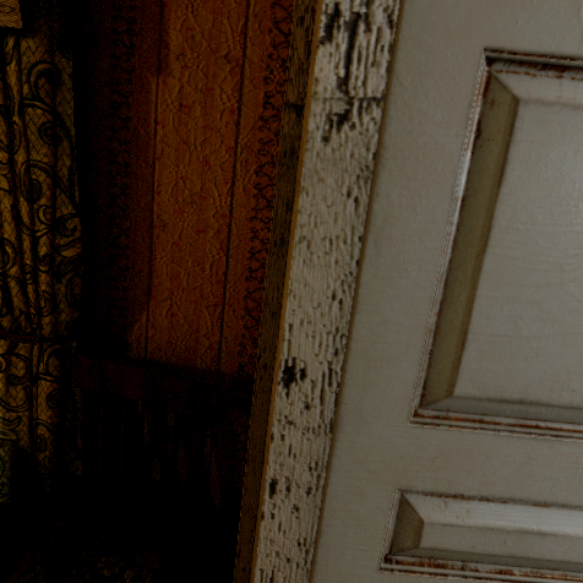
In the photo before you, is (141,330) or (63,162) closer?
(63,162)

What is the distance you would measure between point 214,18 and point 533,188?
102 centimetres

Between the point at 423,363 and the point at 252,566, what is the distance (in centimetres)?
69

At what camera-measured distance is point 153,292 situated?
1363 millimetres

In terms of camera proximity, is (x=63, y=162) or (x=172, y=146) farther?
(x=172, y=146)

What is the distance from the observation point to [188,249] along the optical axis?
4.35ft

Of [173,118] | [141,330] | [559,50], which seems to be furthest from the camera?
[141,330]

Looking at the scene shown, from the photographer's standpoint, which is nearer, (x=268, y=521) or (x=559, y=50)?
(x=559, y=50)

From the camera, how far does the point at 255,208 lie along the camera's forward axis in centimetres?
131

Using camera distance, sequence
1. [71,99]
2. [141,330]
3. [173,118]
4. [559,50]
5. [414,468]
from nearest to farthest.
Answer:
[559,50] → [414,468] → [71,99] → [173,118] → [141,330]

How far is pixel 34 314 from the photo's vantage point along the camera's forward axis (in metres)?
1.21

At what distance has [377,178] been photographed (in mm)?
687

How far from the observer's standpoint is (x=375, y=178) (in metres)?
0.70

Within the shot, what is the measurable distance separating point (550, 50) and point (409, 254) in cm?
39

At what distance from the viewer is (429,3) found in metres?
0.61

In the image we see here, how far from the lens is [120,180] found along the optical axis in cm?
124

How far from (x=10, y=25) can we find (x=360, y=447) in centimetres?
132

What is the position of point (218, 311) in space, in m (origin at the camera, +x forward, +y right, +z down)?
(1.40, -0.27, 0.07)

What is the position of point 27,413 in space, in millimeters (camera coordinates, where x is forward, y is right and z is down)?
(1310, -911, 417)

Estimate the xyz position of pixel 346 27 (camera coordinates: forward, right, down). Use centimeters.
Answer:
(64, 9, -45)

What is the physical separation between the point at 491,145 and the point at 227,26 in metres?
0.90

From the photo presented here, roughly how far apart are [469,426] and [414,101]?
640mm

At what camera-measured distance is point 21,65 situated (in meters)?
0.96
